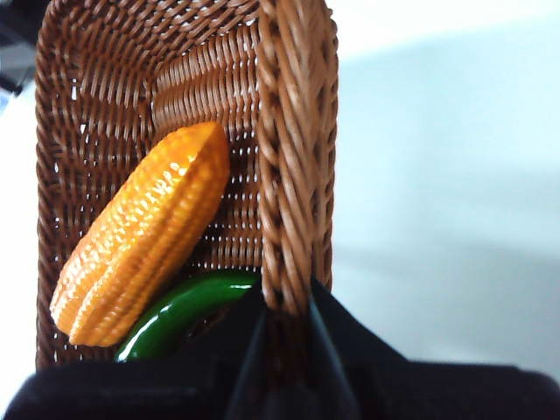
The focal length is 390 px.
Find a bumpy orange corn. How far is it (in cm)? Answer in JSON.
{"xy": [144, 231], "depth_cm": 17.0}
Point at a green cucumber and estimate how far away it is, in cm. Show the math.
Position in the image: (179, 316)
Edge pixels: (168, 293), (192, 326)
Apparent size = sqrt((192 - 168)**2 + (326 - 293)**2) = 41 px
Actual size ~ 1.9 cm
Distance from the camera = focal length * actual size / apparent size = 390 * 1.9 / 41 = 18.1 cm
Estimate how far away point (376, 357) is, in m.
0.08
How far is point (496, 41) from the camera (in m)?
0.29
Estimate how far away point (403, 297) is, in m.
0.27
